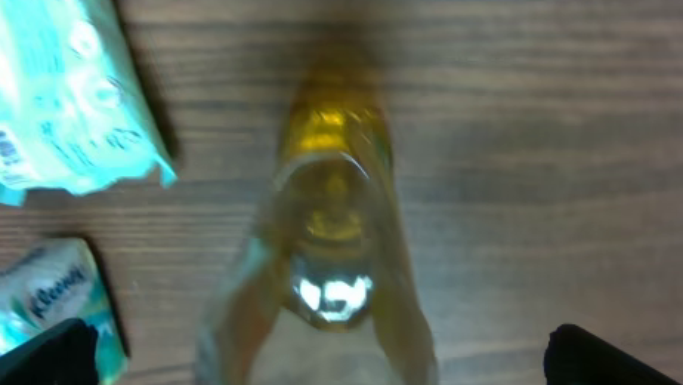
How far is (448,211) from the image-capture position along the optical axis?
207 mm

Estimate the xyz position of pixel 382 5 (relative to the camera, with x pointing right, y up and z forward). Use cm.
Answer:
(1.5, 6.9, 17.4)

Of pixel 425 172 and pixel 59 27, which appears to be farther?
pixel 425 172

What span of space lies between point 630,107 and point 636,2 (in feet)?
0.129

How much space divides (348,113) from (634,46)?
0.362 ft

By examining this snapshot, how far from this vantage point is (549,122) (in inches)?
7.48

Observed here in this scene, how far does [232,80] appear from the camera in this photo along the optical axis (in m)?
0.186

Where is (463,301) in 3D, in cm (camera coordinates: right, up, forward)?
(5.6, -5.0, 22.4)

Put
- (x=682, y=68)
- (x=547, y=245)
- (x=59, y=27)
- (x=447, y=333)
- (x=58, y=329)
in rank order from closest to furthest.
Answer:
1. (x=58, y=329)
2. (x=59, y=27)
3. (x=682, y=68)
4. (x=547, y=245)
5. (x=447, y=333)

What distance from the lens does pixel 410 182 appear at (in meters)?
0.202

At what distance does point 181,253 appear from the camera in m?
0.218

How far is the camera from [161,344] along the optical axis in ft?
0.786

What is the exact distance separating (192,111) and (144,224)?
0.191ft

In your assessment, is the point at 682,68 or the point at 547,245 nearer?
the point at 682,68

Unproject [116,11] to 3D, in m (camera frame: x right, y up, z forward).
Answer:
(-0.085, 0.069, 0.176)

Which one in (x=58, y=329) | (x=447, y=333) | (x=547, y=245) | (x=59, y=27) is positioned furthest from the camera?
(x=447, y=333)

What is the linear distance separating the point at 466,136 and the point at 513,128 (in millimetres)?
19

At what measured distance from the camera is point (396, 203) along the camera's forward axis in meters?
0.203

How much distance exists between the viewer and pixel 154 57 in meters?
0.183

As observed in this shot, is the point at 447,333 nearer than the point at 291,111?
No

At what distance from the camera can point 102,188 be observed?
0.207 metres

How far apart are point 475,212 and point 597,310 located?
79 millimetres

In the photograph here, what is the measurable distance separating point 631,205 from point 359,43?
0.133 meters
